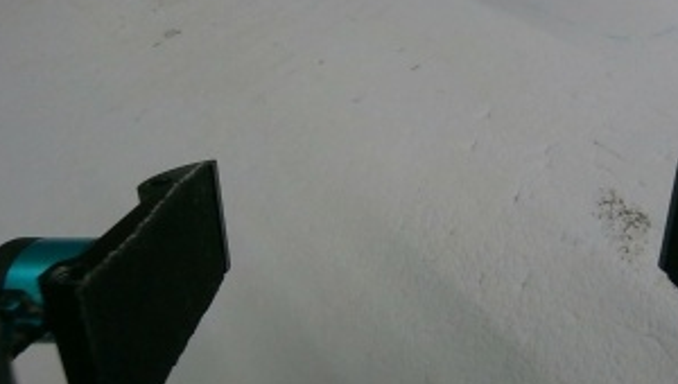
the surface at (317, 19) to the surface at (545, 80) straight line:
11.6 centimetres.
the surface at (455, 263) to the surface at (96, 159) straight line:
14.6 centimetres.
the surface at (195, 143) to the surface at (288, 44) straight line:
6.9 centimetres.
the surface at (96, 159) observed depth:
20.4 centimetres.
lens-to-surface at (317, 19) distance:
24.5 centimetres.
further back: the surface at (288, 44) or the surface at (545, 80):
The surface at (288, 44).
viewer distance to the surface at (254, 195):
18.3 centimetres.
